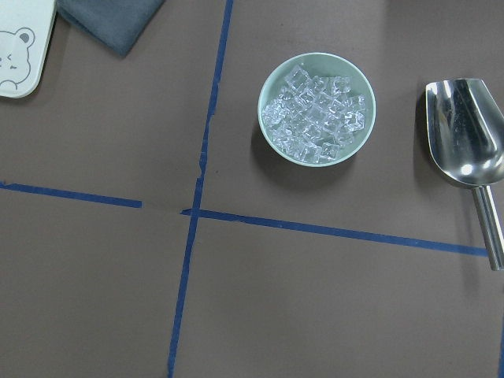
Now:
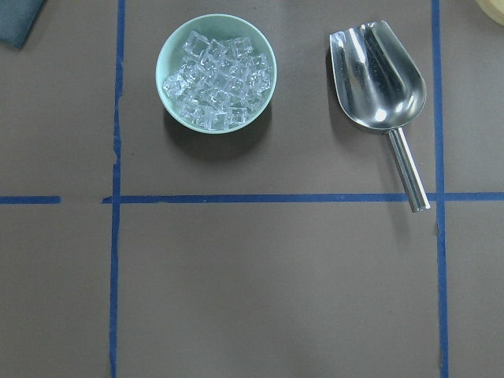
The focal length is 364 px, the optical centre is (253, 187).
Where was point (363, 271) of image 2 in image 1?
[427, 318]
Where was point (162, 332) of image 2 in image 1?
[222, 348]
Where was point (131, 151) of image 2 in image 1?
[215, 168]
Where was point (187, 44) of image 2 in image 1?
[289, 76]
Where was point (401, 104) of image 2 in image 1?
[489, 161]
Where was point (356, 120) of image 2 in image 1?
[445, 171]
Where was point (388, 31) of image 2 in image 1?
[483, 89]
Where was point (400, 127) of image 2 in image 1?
[488, 185]
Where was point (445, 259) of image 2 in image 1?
out of view
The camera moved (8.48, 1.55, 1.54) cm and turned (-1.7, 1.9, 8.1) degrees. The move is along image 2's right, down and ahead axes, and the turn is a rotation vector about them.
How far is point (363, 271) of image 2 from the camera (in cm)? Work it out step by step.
In image 1: (427, 318)
Lens distortion: small
Corrected for the turn = (427, 318) rotated by (1.7, -1.9, -8.1) degrees = (426, 280)
Shift in x = 426 - 363 = 63 px
Pixels from centre = 426 - 253 = 173 px
Depth = (focal length * move right - pixels from centre * move ahead) / shift = (364 * 8.48 - 173 * 1.54) / 63 = (3086.72 - 266.42) / 63 = 2820.3 / 63 = 44.8 cm
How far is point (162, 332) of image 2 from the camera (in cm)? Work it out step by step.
In image 1: (222, 348)
Lens distortion: small
Corrected for the turn = (222, 348) rotated by (1.7, -1.9, -8.1) degrees = (232, 339)
Shift in x = 232 - 162 = 70 px
Pixels from centre = 232 - 253 = -21 px
Depth = (focal length * move right - pixels from centre * move ahead) / shift = (364 * 8.48 - (-21) * 1.54) / 70 = (3086.72 - (-32.34)) / 70 = 3119.06 / 70 = 44.6 cm
